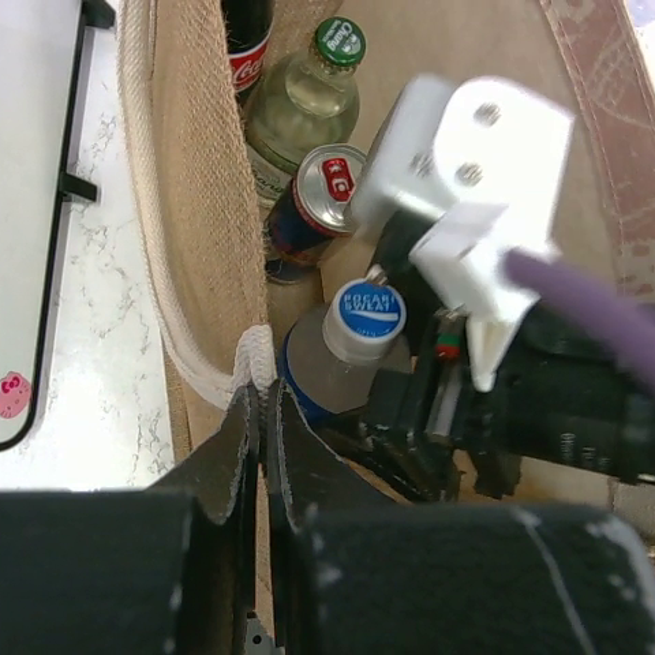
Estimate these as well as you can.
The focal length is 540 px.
Distance from the claw tips to the pale strap near column 143, row 164 is estimated at 8.9 centimeters.
The left/right gap between the gripper fingers and the red-and-blue can near column 317, row 198 measures 2.7 centimeters to the right.
Ignoring sideways offset, the dark cola bottle near column 247, row 41 is ahead of the fingertips along the tool axis by 21.1 centimeters.
Relative to my fingers, the dark cola bottle near column 247, row 41 is on my left.
Along the gripper's pointing direction, the red-and-blue can near column 317, row 198 lies ahead of the fingertips by 15.7 centimeters.
